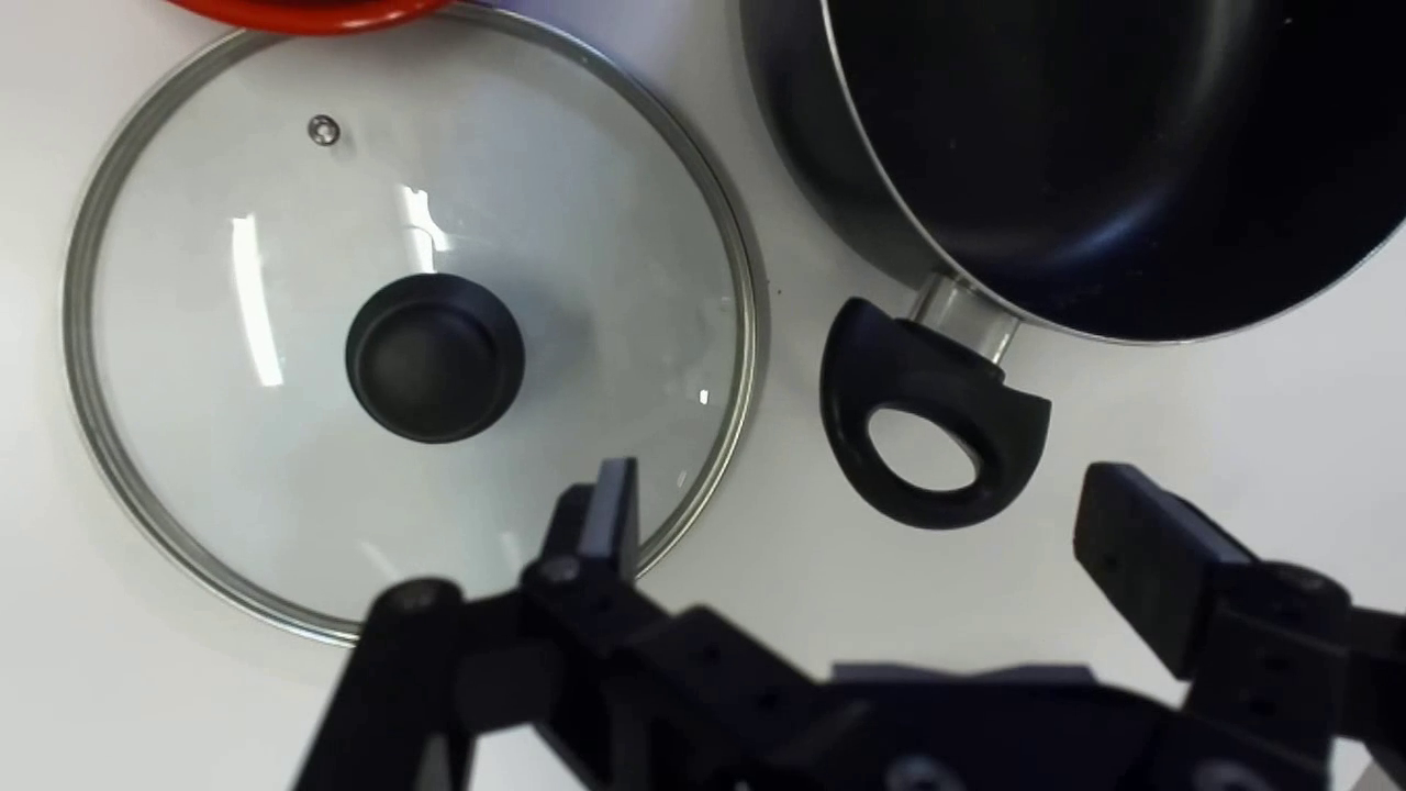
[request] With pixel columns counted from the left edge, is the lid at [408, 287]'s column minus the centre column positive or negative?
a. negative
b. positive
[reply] a. negative
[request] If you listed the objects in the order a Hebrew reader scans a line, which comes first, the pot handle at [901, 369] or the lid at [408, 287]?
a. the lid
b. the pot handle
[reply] b. the pot handle
